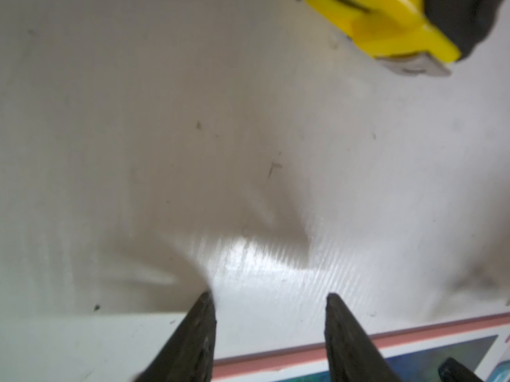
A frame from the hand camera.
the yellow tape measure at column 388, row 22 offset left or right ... 1.1 inches to the right
